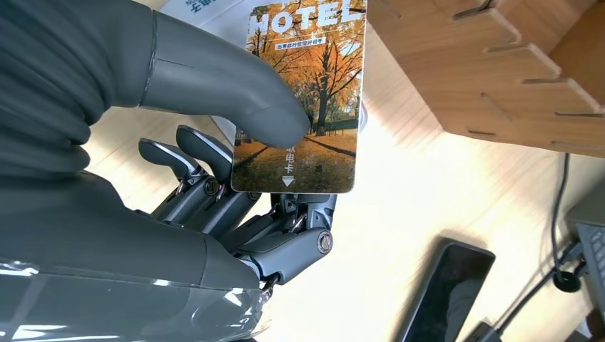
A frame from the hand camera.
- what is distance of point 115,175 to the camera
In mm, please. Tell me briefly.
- 255 millimetres or so.
